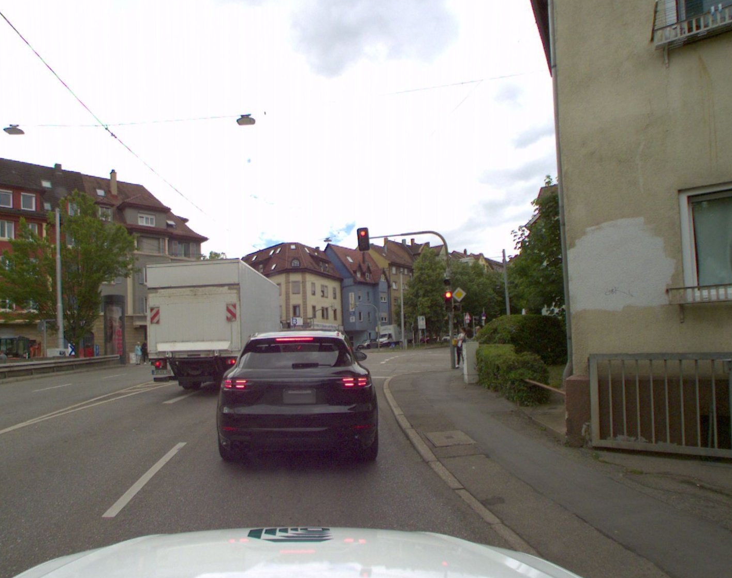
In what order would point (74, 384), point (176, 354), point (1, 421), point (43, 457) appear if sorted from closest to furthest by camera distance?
point (43, 457), point (1, 421), point (176, 354), point (74, 384)

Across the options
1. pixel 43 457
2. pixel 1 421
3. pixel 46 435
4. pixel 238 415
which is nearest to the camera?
pixel 238 415

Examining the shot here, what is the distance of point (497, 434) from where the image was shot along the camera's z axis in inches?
280

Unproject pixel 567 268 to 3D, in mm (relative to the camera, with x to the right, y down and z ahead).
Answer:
(2420, -213, 6806)

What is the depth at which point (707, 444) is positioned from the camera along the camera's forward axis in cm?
608

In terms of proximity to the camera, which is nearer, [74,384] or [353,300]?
[74,384]

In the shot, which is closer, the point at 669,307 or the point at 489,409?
the point at 669,307

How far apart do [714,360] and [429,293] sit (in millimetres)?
60136

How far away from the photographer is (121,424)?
27.0 feet

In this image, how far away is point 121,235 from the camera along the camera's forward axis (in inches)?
1174

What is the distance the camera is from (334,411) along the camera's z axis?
5518 mm

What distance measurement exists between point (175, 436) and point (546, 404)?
19.9 feet

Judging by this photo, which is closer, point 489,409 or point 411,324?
point 489,409

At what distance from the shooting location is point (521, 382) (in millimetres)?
9052

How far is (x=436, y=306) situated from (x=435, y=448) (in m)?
59.6

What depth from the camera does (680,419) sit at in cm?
613

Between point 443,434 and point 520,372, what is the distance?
2.45m

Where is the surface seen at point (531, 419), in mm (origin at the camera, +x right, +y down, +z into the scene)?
(2390, 1955, 7852)

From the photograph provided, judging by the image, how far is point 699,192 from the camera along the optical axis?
6.53m

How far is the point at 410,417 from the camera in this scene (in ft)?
28.5

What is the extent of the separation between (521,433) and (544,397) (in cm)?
227

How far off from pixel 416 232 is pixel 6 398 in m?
16.2

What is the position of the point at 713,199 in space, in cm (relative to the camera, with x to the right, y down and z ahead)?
(389, -96, 668)
